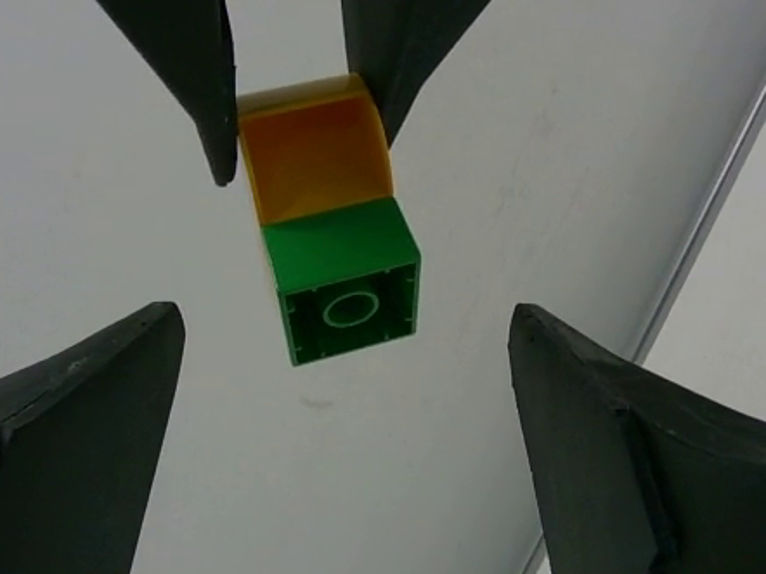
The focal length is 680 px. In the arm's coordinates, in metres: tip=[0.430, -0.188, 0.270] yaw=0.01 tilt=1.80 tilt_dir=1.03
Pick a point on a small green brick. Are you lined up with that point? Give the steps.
Small green brick: at (347, 262)
Where the gripper would land if lowered vertically: (341, 319)
Offset right in the image ≈ 0.015 m
Offset up in the image ≈ -0.006 m (measured parallel to the ground, though from here the point appears above the landing spot)
Image right, in the arm's axes = (cos(yaw), sin(yaw)) = (cos(0.01), sin(0.01)) = (1.000, 0.010)
Image up, in the arm's axes = (-sin(yaw), cos(yaw)) = (-0.010, 1.000)
Move = offset right × image right + offset up × image up = 0.015 × (1.000, 0.010) + (-0.006) × (-0.010, 1.000) = (0.015, -0.006) m
New position = tip + move = (0.430, -0.188) + (0.015, -0.006) = (0.445, -0.194) m
Length of the move = √(0.015² + (-0.006)²) = 0.016 m
Lined up (within 0.02 m)? 0.016 < 0.02, so yes
